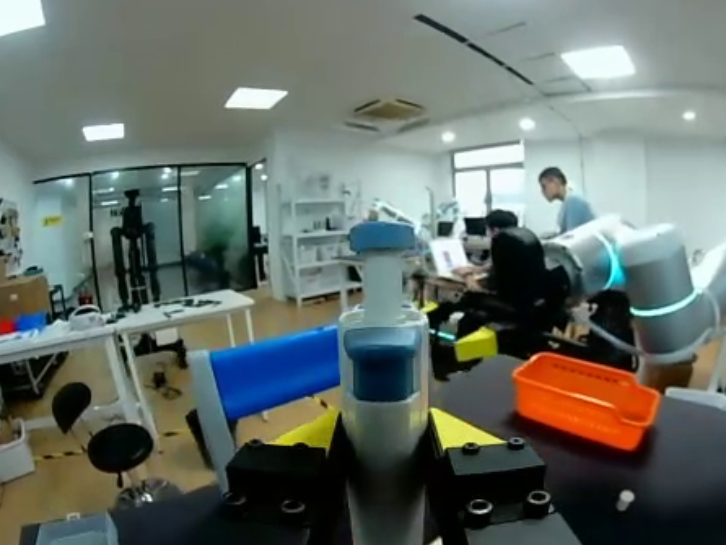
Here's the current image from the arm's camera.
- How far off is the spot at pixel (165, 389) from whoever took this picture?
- The z-distance from the camera to the spot at pixel (165, 389) is 227.0 cm.
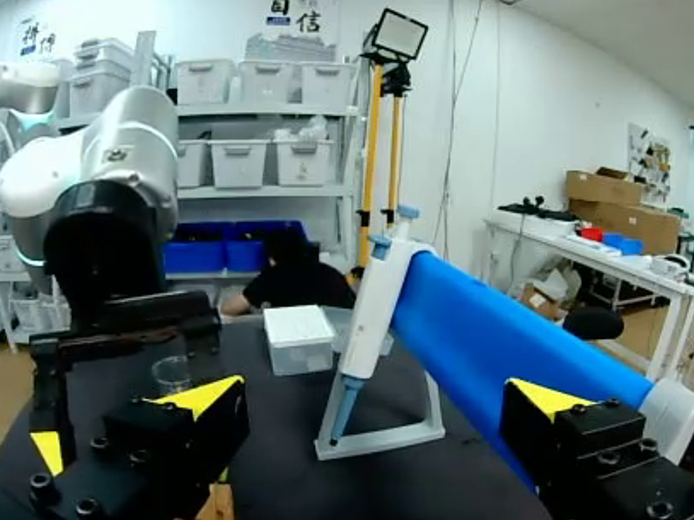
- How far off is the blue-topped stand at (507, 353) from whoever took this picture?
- The z-distance from the camera to the blue-topped stand at (507, 353) is 16.1 cm.
